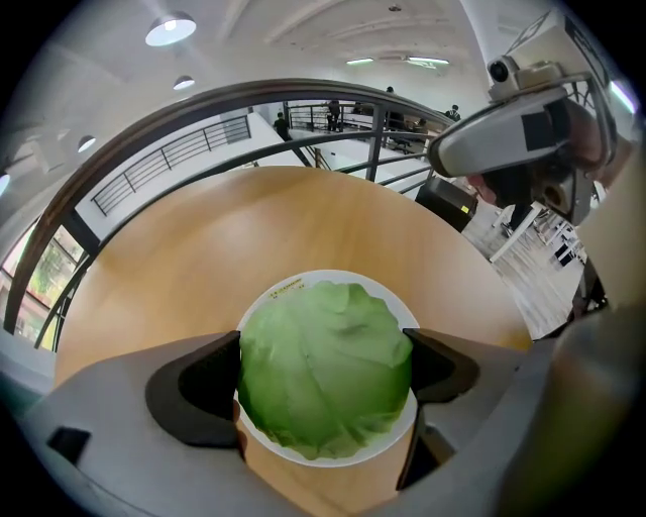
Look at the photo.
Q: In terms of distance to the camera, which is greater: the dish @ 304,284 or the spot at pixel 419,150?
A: the spot at pixel 419,150
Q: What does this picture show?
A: A wrist or hand-held camera looks down past gripper jaws at a green cabbage on a white plate on a round wooden table, with railings and another gripper-like device nearby.
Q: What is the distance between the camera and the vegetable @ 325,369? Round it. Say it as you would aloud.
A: six centimetres
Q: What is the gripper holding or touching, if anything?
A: Apparently a green cabbage, between its jaws
